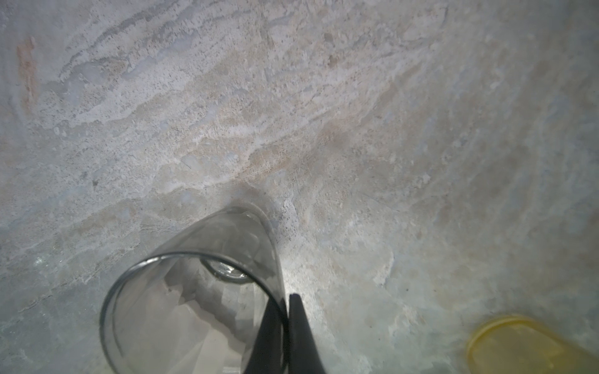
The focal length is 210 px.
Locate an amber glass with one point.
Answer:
(518, 346)

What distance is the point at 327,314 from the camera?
0.526 feet

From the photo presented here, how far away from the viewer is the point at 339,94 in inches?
5.35

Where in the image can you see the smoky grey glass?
(194,298)

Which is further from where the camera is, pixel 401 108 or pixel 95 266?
pixel 95 266

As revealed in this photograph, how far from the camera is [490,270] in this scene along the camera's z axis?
0.447ft

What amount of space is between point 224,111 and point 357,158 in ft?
0.322

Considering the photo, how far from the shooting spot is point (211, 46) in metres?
0.145

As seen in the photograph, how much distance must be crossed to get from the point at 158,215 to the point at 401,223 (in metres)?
0.186

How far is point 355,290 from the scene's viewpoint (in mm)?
154

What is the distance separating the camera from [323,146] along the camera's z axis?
5.61 inches

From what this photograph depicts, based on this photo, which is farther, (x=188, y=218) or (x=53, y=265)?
(x=53, y=265)

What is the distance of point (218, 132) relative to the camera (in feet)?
0.505

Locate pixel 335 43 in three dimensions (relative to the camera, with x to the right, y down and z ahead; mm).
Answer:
(32, -84, 132)

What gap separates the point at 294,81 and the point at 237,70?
40 millimetres

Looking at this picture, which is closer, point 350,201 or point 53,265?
point 350,201

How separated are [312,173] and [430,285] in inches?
4.29

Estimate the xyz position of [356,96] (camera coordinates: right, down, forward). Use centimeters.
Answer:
(4.6, -5.4, 13.4)

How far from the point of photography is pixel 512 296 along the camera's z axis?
0.447 ft
